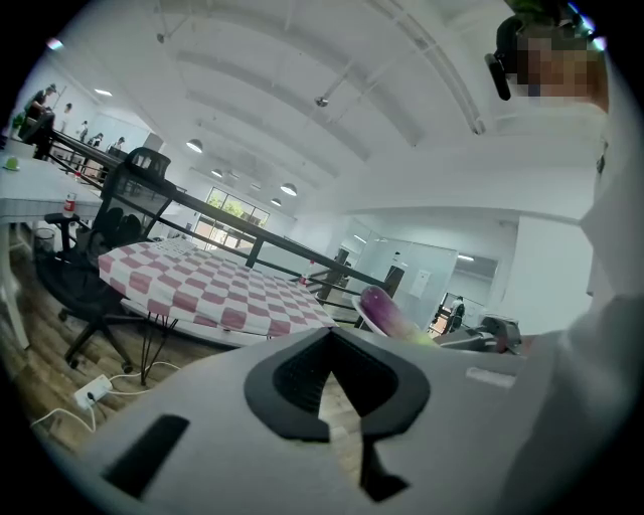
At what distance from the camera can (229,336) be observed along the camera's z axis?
1137 millimetres

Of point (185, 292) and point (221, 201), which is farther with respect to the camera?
point (221, 201)

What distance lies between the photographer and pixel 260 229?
3.653 ft

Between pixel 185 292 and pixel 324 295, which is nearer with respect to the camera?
pixel 185 292

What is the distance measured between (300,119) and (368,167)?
2087 mm

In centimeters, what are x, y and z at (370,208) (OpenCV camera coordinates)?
(88.6, -94.3, 288.9)

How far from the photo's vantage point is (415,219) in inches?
141.23

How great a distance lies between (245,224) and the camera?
1.05 m

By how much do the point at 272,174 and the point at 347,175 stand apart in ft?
10.24

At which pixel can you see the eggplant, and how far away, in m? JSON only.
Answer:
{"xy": [387, 308], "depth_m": 0.217}

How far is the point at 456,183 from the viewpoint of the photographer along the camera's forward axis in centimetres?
152.6

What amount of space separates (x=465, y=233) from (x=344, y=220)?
10.076ft

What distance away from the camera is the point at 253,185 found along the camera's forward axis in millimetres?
6150

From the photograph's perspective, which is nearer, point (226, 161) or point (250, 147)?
point (250, 147)

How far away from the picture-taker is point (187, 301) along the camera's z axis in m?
0.41

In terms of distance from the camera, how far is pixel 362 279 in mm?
1715

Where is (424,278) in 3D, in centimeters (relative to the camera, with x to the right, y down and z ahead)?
(246.8, 56.0, 343.8)

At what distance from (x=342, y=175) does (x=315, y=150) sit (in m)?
1.17
